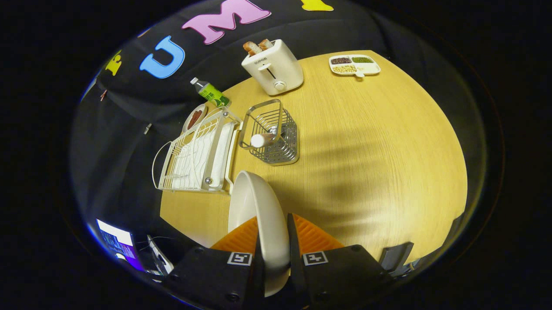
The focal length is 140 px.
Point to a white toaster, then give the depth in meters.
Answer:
(273,68), 0.303 meters

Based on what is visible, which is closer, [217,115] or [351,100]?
[351,100]

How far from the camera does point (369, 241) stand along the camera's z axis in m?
0.14

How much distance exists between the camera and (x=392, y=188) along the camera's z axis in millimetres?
165

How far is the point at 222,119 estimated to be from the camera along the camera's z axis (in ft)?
1.15

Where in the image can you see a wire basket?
(271, 133)

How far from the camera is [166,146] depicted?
95.8 cm

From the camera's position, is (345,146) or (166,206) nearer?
(345,146)

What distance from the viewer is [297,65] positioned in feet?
1.19

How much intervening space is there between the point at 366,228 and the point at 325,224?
0.07 metres

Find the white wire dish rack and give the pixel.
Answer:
[194,157]

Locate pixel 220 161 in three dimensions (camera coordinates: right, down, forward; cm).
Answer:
(-15.9, 2.2, 39.0)

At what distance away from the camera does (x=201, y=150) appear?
0.48 meters

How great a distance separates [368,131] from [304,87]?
0.823 feet

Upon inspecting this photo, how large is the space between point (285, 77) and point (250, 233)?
15.73 inches

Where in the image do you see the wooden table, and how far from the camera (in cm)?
[366,150], 21.7 cm

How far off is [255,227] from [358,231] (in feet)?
0.56

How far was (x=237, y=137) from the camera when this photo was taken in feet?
1.34

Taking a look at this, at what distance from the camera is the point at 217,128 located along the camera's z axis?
328mm

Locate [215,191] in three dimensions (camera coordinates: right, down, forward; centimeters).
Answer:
(-16.8, 11.5, 35.6)

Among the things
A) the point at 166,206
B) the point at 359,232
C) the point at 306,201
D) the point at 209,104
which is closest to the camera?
the point at 359,232

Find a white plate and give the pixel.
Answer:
[257,211]

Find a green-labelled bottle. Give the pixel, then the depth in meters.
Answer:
(210, 92), 0.458 meters
